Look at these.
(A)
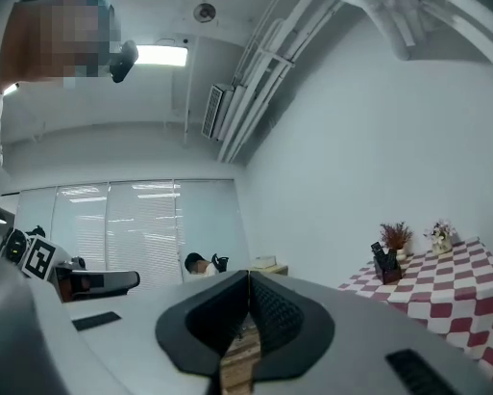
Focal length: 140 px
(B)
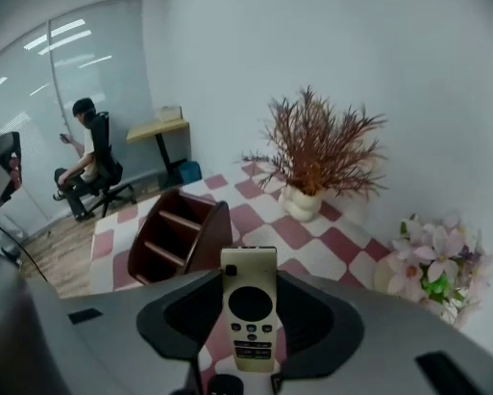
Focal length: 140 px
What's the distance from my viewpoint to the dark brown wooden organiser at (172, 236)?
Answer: The depth is 0.23m.
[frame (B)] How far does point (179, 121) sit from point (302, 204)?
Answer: Estimated: 1.53m.
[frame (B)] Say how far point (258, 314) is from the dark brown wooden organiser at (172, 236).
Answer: 0.20m
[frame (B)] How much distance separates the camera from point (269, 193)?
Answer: 0.41m, roughly.
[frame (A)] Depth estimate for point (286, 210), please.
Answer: Point (286, 210) sits about 1.82m away.
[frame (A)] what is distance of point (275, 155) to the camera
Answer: Estimated at 1.97m.
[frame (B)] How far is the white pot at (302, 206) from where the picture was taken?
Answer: I'd estimate 0.29m.
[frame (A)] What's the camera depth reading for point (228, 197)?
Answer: I'd say 2.50m.
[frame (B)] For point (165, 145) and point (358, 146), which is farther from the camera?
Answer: I think point (165, 145).
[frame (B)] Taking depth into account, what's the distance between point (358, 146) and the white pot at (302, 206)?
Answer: Around 0.16m, point to point.
